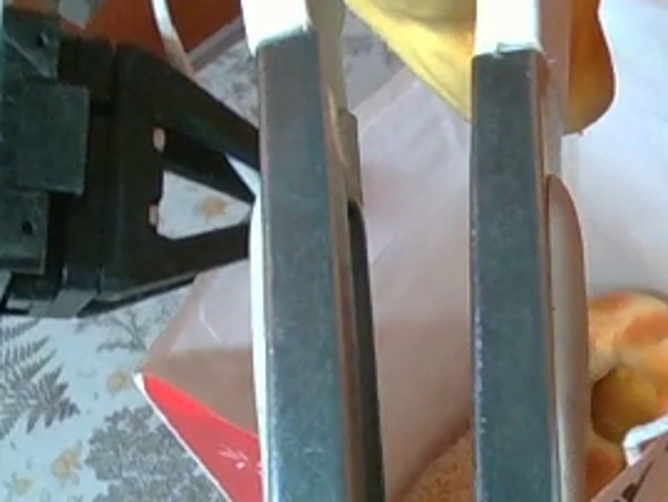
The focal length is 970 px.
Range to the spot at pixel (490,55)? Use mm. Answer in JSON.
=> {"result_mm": 96}
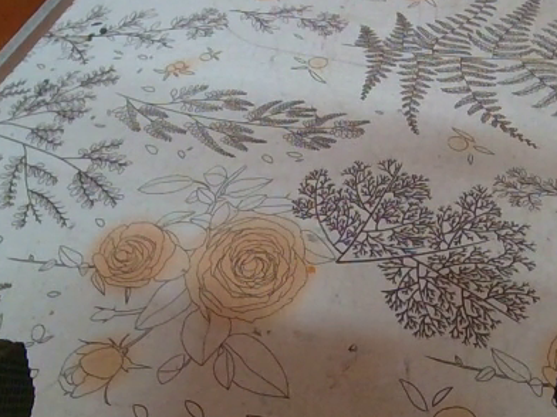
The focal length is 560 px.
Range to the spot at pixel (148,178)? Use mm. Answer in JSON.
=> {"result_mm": 212}
